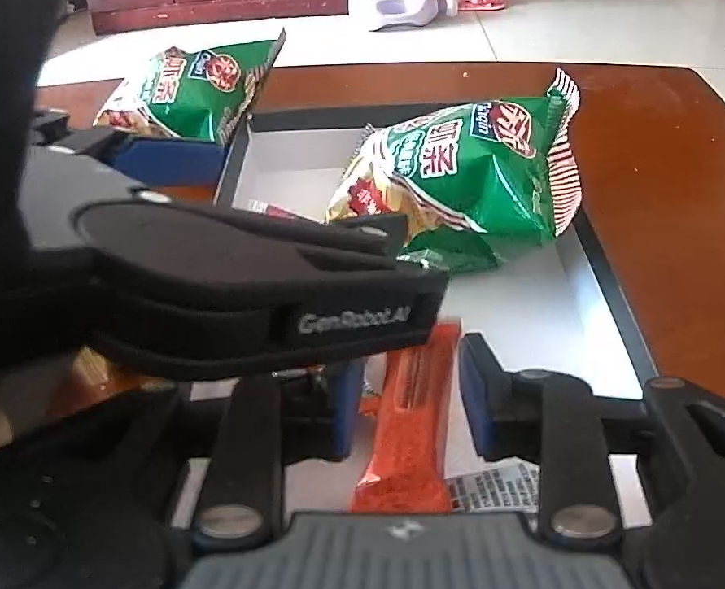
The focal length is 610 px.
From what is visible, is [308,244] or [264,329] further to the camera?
[308,244]

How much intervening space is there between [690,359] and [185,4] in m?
1.943

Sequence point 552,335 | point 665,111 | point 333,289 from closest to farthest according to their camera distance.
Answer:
point 333,289 → point 552,335 → point 665,111

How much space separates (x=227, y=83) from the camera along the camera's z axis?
0.349 meters

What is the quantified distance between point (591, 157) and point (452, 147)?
0.168 meters

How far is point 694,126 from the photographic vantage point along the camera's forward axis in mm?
391

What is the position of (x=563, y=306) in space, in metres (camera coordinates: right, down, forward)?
(0.094, 0.007, 0.275)

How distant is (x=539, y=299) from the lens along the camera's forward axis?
0.279 meters

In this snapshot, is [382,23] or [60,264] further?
[382,23]

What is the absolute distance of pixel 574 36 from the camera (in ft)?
5.339

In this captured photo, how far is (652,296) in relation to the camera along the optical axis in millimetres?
281

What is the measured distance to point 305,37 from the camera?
1664mm

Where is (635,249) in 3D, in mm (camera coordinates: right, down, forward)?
(149, -22, 307)

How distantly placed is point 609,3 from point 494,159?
204.9 cm

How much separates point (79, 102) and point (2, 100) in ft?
1.485

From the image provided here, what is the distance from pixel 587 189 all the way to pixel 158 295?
0.306 metres

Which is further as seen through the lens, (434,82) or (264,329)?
(434,82)

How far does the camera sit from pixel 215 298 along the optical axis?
0.348ft

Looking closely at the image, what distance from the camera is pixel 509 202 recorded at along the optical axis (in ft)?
0.775

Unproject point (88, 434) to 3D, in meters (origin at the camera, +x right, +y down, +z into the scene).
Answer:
(-0.037, 0.020, 0.075)

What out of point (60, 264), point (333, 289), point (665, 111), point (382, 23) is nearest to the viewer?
point (60, 264)

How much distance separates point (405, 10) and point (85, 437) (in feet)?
5.797

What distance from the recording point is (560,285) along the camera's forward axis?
285mm
